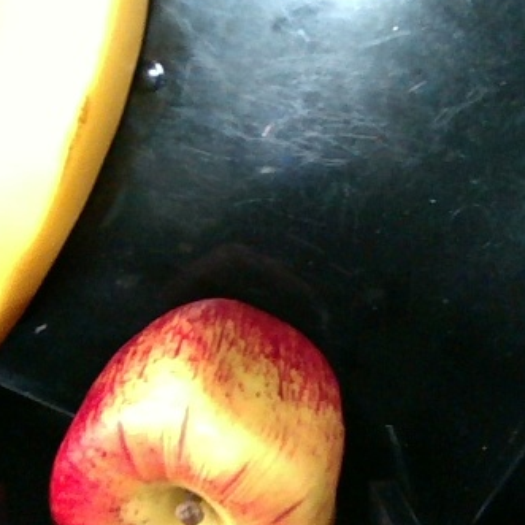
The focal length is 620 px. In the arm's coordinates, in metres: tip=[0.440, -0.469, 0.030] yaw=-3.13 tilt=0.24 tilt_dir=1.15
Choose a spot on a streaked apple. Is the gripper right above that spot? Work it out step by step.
Streaked apple: pixel (194, 489)
Where the gripper would land: (191, 497)
Error right in the picture ~ 0.005 m
Error up in the picture ~ 0.022 m
Picture right, in the arm's axes = (cos(yaw), sin(yaw)) = (cos(-3.13), sin(-3.13)) = (-1.000, -0.012)
Picture up, in the arm's axes = (-sin(yaw), cos(yaw)) = (0.012, -1.000)
Move = error right * picture right + error up * picture up = 0.005 * (-1.000, -0.012) + 0.022 * (0.012, -1.000) = (-0.005, -0.022) m
New position = tip + move = (0.440, -0.469) + (-0.005, -0.022) = (0.435, -0.491) m
Distance to move = sqrt((-0.005)**2 + (-0.022)**2) = 0.023 m
Lined up (within 0.02 m)? 0.023 >= 0.02, so no
